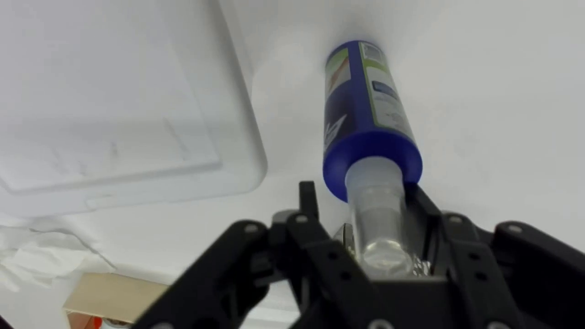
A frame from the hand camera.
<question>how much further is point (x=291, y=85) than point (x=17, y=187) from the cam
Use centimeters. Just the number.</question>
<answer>6.7</answer>
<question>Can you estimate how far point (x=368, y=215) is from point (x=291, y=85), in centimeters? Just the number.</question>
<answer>17.4</answer>
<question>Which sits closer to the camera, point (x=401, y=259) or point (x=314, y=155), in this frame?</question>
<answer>point (x=401, y=259)</answer>
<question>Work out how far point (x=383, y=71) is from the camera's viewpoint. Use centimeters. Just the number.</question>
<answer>22.4</answer>
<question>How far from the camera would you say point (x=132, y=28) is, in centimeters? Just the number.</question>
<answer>15.4</answer>
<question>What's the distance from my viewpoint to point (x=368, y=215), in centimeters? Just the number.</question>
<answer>14.5</answer>
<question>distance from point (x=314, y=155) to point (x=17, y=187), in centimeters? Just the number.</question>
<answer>23.3</answer>
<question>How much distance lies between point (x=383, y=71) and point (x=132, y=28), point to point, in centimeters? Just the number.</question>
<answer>15.1</answer>
